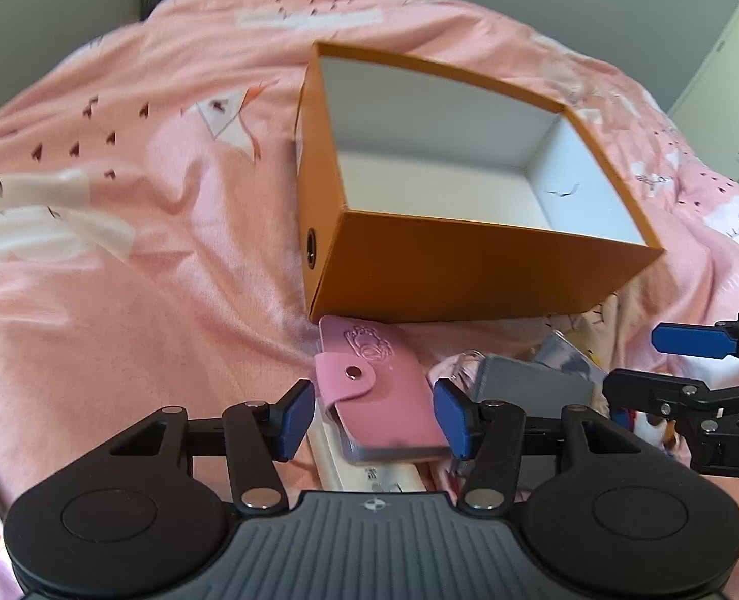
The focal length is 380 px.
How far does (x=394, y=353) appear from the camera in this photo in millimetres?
259

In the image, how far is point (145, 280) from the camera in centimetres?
22.5

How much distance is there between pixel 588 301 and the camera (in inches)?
12.96

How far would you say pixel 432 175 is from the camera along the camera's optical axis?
1.314 feet

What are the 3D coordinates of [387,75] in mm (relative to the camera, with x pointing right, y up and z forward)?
(17, 215, 319)

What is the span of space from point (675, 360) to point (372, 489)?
33.7cm

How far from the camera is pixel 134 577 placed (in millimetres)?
36

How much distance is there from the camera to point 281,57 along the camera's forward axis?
0.381 m

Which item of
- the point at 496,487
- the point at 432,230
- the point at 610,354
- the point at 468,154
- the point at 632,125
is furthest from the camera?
the point at 632,125

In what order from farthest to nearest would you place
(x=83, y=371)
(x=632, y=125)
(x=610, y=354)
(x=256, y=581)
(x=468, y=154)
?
1. (x=632, y=125)
2. (x=468, y=154)
3. (x=610, y=354)
4. (x=83, y=371)
5. (x=256, y=581)

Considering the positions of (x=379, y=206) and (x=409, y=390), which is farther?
(x=379, y=206)

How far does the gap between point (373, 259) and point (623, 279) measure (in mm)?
253

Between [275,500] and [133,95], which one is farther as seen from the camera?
[133,95]

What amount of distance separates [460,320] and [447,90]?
0.770 feet

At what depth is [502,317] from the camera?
12.59 inches

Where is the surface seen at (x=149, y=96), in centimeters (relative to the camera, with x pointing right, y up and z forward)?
(-22.9, 21.0, 30.3)

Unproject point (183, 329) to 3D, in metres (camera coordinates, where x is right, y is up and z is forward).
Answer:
(-0.118, -0.019, 0.220)

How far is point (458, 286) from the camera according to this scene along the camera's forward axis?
25.4 cm

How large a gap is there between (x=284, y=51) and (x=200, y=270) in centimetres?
31.0

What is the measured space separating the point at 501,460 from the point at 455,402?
39mm

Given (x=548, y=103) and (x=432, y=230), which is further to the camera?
(x=548, y=103)

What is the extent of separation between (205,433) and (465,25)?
661mm

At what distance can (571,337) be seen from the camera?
353 mm
